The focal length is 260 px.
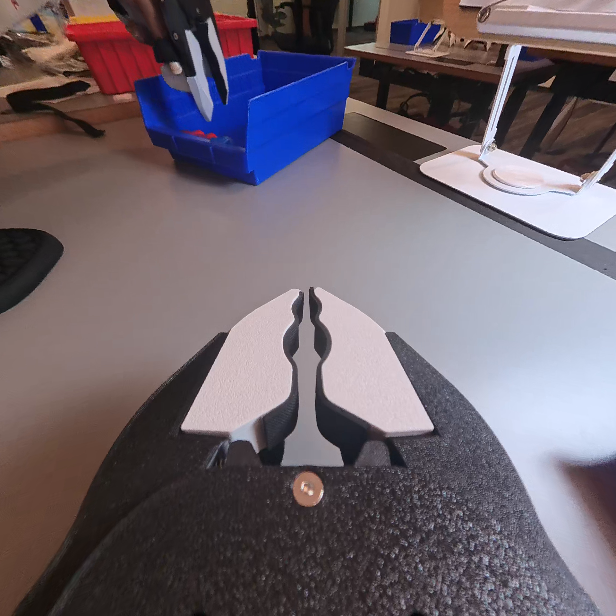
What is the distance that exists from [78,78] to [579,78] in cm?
183.2

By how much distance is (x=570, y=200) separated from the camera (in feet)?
1.08

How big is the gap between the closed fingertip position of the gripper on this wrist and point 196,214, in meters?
0.26

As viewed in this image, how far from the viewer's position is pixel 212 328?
22.3 cm

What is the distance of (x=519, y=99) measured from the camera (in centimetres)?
143.4

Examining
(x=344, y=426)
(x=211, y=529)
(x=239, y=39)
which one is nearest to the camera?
(x=211, y=529)

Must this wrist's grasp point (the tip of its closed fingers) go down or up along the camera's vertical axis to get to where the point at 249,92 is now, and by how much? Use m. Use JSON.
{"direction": "up", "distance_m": 0.423}

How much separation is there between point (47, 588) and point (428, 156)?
1.782 ft

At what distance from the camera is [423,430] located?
2.52 inches

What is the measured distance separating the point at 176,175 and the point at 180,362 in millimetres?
338

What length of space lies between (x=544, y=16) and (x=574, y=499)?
0.39 meters

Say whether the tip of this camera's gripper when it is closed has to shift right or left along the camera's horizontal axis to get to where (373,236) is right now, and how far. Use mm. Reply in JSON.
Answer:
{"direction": "right", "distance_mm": 76}

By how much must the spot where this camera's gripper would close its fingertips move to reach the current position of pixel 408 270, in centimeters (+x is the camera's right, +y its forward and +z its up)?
(10.2, 11.7, 2.9)

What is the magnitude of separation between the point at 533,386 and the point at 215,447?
0.22m

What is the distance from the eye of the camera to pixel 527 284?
246 mm

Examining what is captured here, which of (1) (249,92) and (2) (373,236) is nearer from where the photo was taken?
(2) (373,236)

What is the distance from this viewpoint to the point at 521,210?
31.7 cm

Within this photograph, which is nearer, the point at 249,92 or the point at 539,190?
the point at 539,190

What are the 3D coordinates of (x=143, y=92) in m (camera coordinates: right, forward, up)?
(-0.236, 0.371, 0.310)

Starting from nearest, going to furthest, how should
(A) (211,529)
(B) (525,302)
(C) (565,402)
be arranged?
(A) (211,529) < (C) (565,402) < (B) (525,302)

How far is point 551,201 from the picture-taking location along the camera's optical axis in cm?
32.8

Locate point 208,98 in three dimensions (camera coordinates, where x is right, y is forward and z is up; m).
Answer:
(-0.137, 0.355, 0.288)

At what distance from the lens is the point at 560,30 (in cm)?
23.5

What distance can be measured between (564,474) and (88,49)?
975mm

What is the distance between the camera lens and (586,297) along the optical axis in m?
0.23

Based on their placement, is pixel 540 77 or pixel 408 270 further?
pixel 540 77

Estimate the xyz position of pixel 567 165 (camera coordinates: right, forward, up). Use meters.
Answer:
(1.937, 1.930, 1.065)
